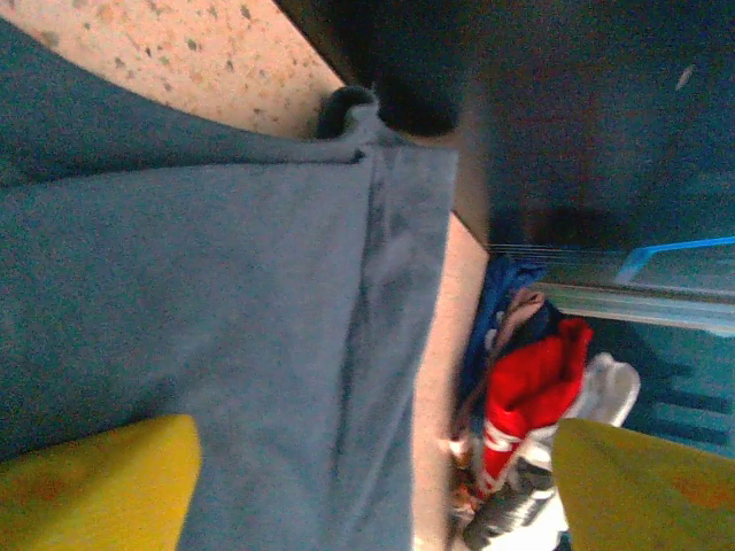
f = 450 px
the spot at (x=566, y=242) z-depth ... 15.9 inches.
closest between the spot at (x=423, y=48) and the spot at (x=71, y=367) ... The spot at (x=71, y=367).
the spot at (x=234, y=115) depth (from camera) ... 4.7 inches.
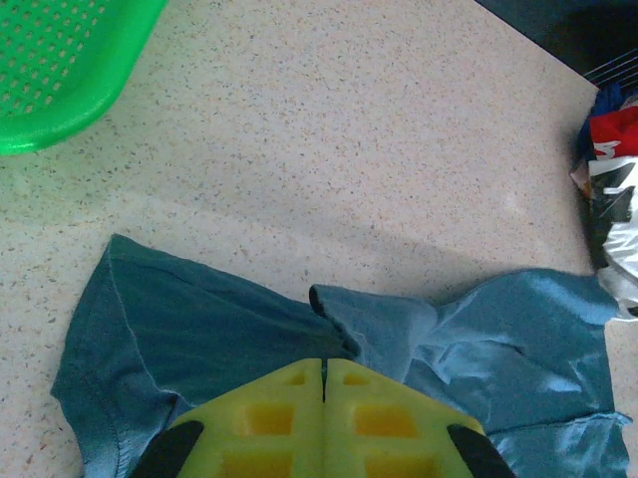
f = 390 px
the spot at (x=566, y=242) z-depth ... 21.0 inches.
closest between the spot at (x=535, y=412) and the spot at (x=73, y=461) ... The spot at (x=73, y=461).
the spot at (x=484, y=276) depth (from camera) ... 17.4 inches.
